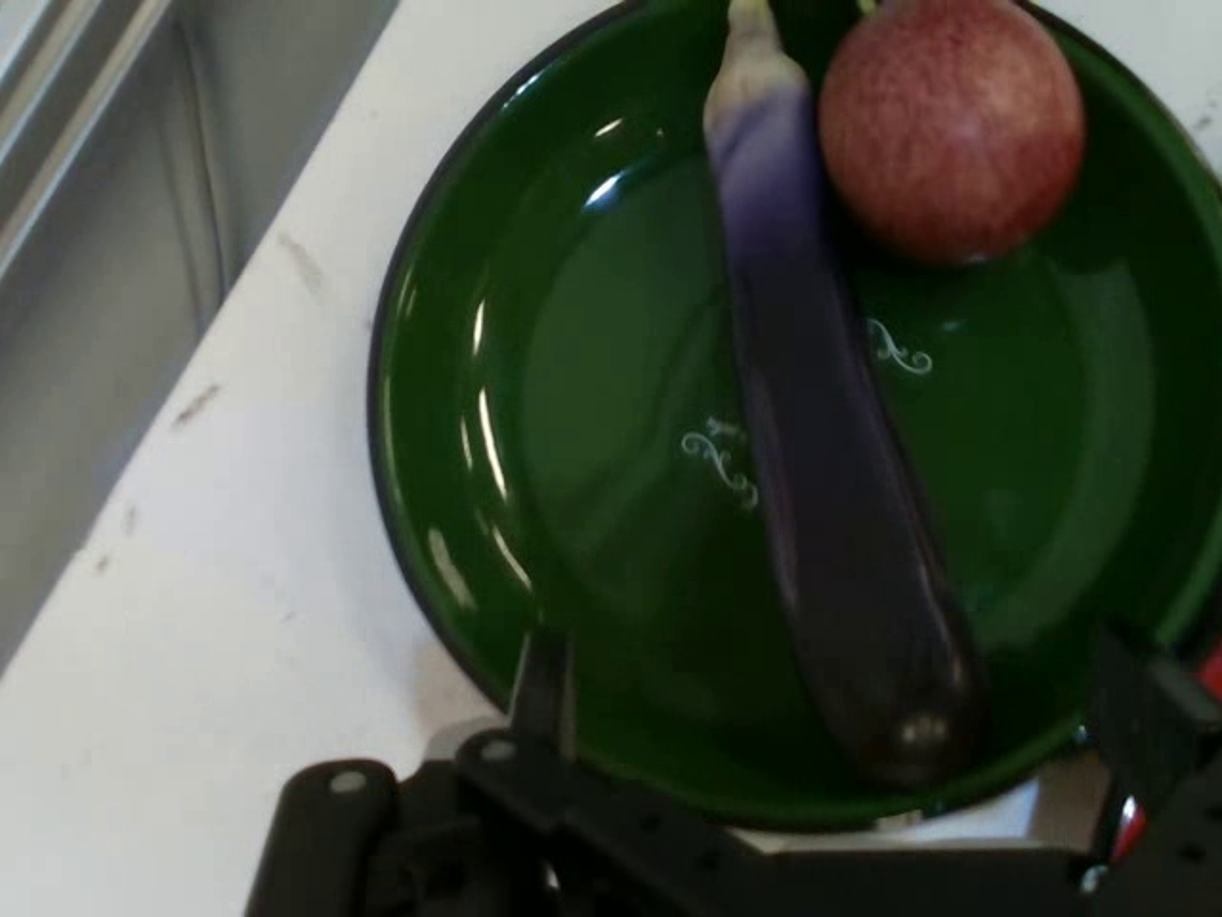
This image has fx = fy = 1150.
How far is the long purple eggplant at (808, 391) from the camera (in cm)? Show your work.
True span ~ 19.1 cm
Endpoints: (716, 81), (925, 784)
Span in pixels = sqrt((925 - 716)**2 + (784 - 81)**2) = 733 px
Depth = focal length * true span / span in pixels = 1150 * 19.1 / 733 = 30.0 cm
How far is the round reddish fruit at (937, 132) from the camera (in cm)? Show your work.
True span ~ 6.3 cm
Endpoints: (820, 132), (1085, 132)
Span in pixels = 1085 - 820 = 265 px
Depth = focal length * true span / span in pixels = 1150 * 6.3 / 265 = 27.3 cm
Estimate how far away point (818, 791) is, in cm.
28.4
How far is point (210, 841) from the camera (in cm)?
33.4
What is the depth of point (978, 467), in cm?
31.2
